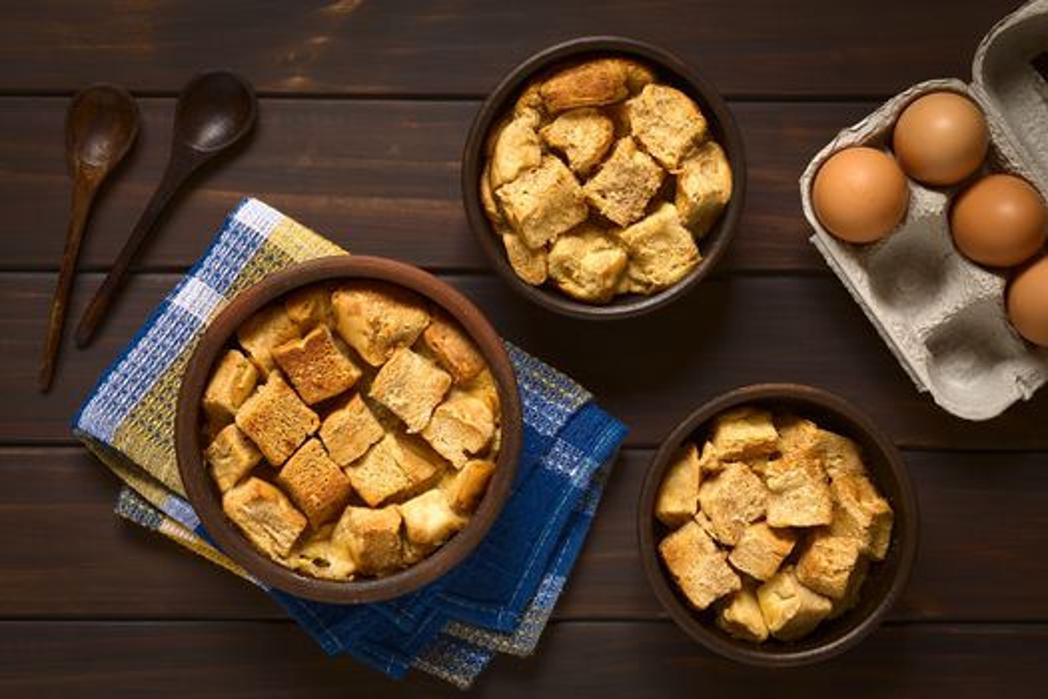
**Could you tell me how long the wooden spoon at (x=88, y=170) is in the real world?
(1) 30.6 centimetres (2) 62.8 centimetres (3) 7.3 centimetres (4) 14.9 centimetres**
(4) 14.9 centimetres

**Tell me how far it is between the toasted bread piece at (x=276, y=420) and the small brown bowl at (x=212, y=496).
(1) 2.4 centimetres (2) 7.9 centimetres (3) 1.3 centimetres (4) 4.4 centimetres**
(4) 4.4 centimetres

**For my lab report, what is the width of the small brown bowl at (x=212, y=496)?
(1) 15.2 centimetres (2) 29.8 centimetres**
(1) 15.2 centimetres

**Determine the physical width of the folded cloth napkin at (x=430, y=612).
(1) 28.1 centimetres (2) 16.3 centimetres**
(2) 16.3 centimetres

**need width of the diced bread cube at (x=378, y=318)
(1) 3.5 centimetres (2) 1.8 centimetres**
(1) 3.5 centimetres

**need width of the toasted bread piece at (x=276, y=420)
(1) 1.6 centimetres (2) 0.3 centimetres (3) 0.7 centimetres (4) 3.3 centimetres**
(4) 3.3 centimetres

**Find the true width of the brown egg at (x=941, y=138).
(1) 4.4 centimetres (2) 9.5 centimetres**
(1) 4.4 centimetres

